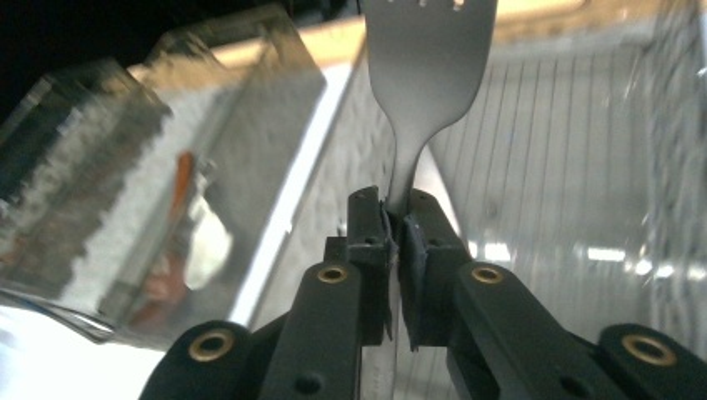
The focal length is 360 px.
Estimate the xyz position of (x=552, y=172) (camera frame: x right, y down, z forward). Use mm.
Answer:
(115, -16, 208)

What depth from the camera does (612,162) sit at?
19.7 cm

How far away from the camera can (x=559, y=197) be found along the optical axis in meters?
0.200

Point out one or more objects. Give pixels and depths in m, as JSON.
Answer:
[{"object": "metal fork", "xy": [429, 75], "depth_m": 0.082}]

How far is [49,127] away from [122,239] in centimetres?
25.3

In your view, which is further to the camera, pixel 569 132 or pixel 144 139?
pixel 144 139

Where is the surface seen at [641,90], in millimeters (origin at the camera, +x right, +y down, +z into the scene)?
(167, -63, 209)

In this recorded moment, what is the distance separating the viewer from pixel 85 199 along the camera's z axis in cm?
31.1

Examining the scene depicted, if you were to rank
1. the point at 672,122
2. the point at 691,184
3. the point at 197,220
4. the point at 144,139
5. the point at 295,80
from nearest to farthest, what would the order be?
1. the point at 691,184
2. the point at 672,122
3. the point at 197,220
4. the point at 295,80
5. the point at 144,139

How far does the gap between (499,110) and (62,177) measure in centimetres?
39.6

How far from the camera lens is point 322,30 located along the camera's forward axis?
417 mm

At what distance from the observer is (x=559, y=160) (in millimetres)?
209

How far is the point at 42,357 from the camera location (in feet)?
1.040

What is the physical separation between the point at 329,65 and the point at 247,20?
9.7 cm

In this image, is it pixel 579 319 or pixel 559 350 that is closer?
pixel 559 350

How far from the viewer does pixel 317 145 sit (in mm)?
303

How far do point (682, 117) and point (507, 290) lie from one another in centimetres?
14.7

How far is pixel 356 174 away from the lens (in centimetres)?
21.8
